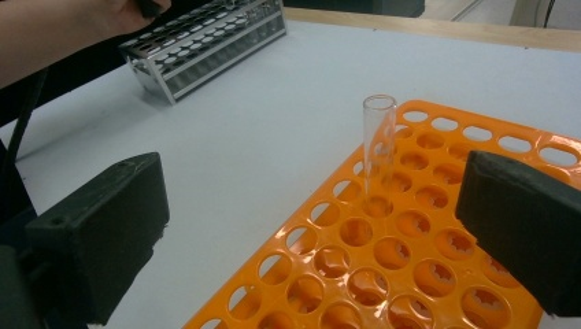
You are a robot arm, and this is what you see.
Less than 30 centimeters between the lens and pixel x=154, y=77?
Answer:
No
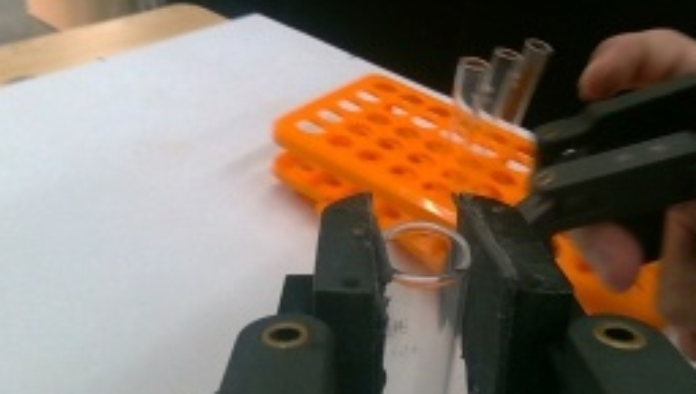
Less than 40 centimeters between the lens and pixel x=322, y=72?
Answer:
No
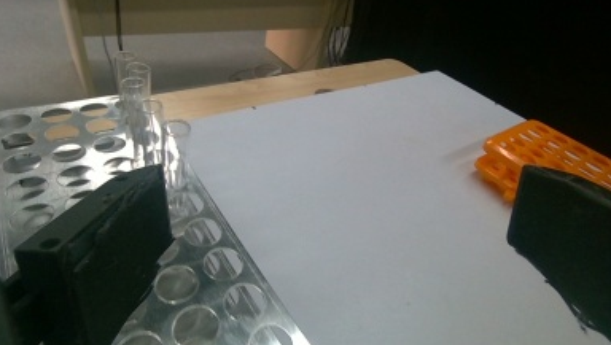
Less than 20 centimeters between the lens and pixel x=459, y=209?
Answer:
No
